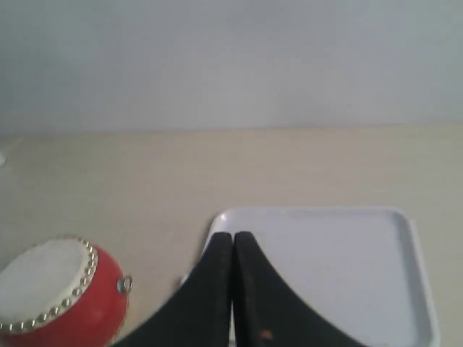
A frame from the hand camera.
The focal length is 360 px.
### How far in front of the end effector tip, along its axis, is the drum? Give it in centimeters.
19.4

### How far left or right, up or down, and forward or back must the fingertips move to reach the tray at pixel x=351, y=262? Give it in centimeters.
14.3 right, 18.7 down, 25.0 forward

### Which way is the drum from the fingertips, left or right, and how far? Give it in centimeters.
16.4 left

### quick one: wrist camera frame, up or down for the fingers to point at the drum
down

